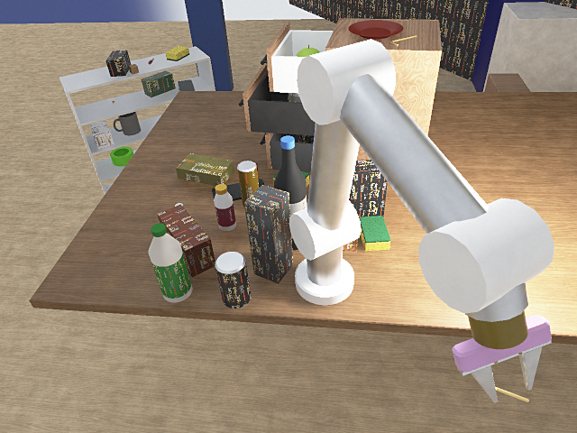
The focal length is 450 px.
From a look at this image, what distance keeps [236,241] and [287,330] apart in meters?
0.797

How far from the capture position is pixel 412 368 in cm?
169.8

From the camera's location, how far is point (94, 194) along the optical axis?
2680 mm

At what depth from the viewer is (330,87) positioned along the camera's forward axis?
24.90 inches

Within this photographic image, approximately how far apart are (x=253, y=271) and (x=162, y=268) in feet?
0.729

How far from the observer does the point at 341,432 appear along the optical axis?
60.12 inches

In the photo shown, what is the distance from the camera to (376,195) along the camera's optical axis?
1.145 metres

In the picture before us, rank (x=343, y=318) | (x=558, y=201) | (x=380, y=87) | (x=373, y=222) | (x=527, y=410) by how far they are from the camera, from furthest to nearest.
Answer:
(x=527, y=410), (x=558, y=201), (x=373, y=222), (x=343, y=318), (x=380, y=87)

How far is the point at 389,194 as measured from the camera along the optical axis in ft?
4.298

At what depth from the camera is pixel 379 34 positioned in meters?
1.182

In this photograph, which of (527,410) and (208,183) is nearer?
(208,183)

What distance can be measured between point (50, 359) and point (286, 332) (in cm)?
95.6

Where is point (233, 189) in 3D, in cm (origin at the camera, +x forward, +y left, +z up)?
(135.2, 16.4, 8.0)

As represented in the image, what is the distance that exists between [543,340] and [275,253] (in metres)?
0.558

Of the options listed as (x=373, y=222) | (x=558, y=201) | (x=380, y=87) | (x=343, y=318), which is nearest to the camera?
(x=380, y=87)

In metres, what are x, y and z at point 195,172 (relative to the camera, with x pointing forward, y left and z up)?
(1.383, 0.287, 0.135)

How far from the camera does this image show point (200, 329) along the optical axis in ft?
6.182

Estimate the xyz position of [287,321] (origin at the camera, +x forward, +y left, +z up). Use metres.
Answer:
(0.997, 0.003, -0.233)

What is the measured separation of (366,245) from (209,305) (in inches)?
16.02

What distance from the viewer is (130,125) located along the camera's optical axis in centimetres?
220.5

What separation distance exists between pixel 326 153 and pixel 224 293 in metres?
0.410

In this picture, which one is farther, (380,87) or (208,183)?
(208,183)

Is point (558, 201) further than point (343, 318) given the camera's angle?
Yes
